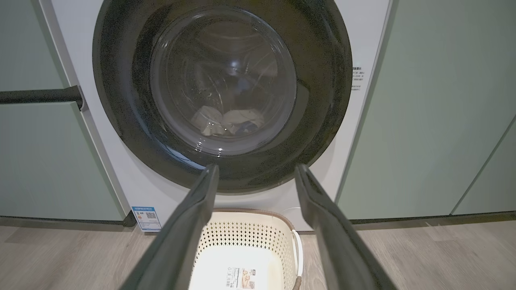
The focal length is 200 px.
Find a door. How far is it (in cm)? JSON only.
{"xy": [120, 100], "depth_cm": 37.7}
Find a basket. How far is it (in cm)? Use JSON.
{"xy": [246, 241], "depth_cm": 60.2}
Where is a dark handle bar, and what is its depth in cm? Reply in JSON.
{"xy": [40, 96], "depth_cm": 40.1}
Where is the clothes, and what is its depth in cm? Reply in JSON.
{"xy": [227, 120], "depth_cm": 46.5}
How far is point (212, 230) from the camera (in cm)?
58.4
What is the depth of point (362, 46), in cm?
35.7
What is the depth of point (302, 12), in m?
0.312
